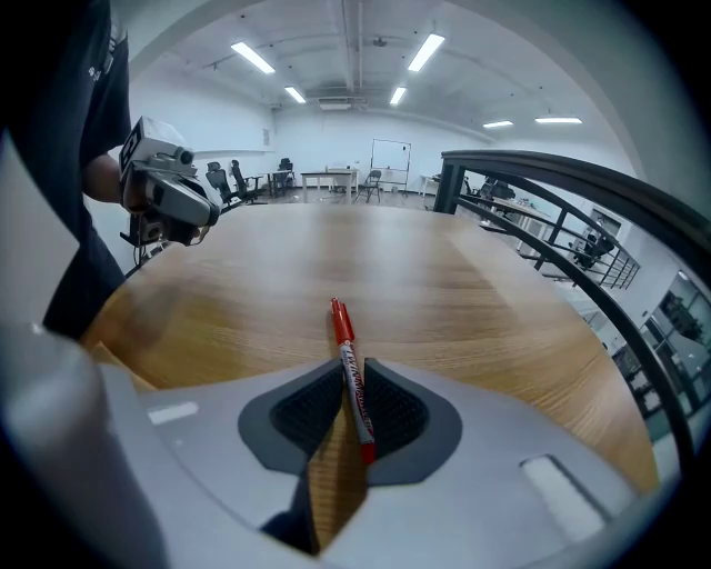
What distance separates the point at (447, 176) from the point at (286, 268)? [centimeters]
100.6 centimeters.
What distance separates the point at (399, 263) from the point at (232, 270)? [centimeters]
23.1 centimeters.
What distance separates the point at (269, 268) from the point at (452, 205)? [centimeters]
91.5 centimeters.
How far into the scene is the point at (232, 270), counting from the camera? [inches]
7.9 inches.
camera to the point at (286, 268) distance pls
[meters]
0.209 meters.
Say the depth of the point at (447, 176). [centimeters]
79.2 centimeters.
